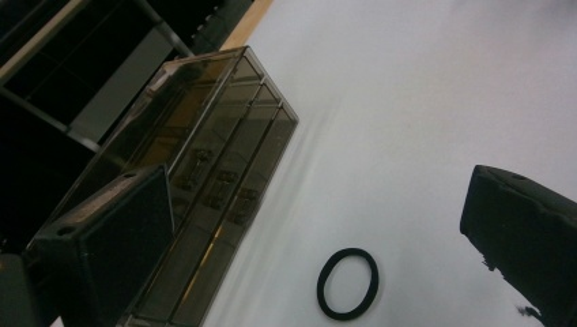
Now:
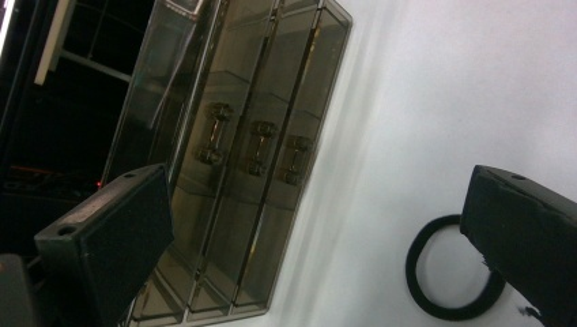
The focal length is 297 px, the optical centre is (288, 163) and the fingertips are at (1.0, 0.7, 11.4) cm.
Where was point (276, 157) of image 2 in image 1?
[232, 200]
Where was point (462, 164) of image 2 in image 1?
[363, 214]
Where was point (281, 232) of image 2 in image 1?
[220, 265]
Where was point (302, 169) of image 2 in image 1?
[249, 214]
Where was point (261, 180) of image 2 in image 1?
[218, 213]
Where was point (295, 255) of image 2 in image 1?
[230, 287]
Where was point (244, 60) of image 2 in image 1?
[225, 127]
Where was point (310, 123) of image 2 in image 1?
[259, 181]
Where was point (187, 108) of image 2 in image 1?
[181, 147]
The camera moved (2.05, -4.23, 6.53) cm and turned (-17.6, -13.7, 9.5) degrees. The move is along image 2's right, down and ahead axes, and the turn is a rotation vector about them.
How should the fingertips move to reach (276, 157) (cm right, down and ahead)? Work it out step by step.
In image 1: (232, 200)
Lens distortion: small
Without the rotation = (232, 200) rotated by (17.6, 13.7, -9.5) degrees = (303, 111)
Disparity in y = 111 - 157 = -46 px
Pixels from centre = 111 - 163 = -52 px
Depth = (focal length * move down - pixels from centre * move ahead) / disparity = (297 * (-4.23) - (-52) * 6.53) / (-46) = (-1256.31 - (-339.56)) / (-46) = -916.75 / (-46) = 19.9 cm
Right of the camera = (x - centre x) * depth / focal length = (276 - 288) * 19.9 / 297 = -0.8 cm
Down from the camera = (y - centre y) * depth / focal length = (157 - 163) * 19.9 / 297 = -0.4 cm
From the fingertips = (right, down, depth) - fingertips = (-0.8, -0.4, 19.9) - (1.0, 0.7, 11.4) = (-1.8, -1.1, 8.5) cm
Between the fingers? no
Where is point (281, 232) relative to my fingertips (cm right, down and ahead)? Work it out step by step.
In image 1: (220, 265)
Lens distortion: small
Without the rotation = (220, 265) rotated by (17.6, 13.7, -9.5) degrees = (303, 172)
Disparity in y = 172 - 232 = -60 px
Pixels from centre = 172 - 163 = 9 px
Depth = (focal length * move down - pixels from centre * move ahead) / disparity = (297 * (-4.23) - 9 * 6.53) / (-60) = (-1256.31 - 58.77) / (-60) = -1315.08 / (-60) = 21.9 cm
Right of the camera = (x - centre x) * depth / focal length = (281 - 288) * 21.9 / 297 = -0.5 cm
Down from the camera = (y - centre y) * depth / focal length = (232 - 163) * 21.9 / 297 = 5.1 cm
From the fingertips = (right, down, depth) - fingertips = (-0.5, 5.1, 21.9) - (1.0, 0.7, 11.4) = (-1.5, 4.4, 10.5) cm
Between the fingers? no
